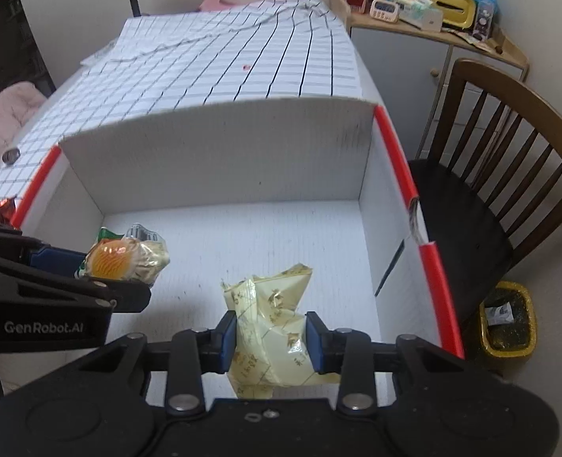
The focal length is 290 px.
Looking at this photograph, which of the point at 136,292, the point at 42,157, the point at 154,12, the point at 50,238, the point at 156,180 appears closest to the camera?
the point at 136,292

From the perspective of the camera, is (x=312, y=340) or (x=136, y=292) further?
(x=136, y=292)

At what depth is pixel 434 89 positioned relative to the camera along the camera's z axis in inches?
28.33

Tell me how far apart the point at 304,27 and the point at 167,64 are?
1.131 ft

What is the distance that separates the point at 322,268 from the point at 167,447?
0.208 meters

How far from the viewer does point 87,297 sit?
97 millimetres

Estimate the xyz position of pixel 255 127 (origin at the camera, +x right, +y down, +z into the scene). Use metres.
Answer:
(-0.019, -0.078, 0.217)

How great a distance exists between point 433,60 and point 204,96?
2.110 ft

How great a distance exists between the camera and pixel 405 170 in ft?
0.507

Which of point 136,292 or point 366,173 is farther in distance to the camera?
point 366,173

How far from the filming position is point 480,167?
2.235ft

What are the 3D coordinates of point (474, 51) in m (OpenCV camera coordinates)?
(0.547, -0.513, 0.588)

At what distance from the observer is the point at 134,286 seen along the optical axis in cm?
15.2

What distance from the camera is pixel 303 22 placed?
0.626 meters

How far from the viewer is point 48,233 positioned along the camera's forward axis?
191mm

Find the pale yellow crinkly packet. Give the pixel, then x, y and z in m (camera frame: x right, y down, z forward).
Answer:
[274,327], at (-0.003, 0.044, 0.124)

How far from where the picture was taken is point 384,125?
183mm

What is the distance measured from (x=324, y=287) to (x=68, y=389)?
202 millimetres
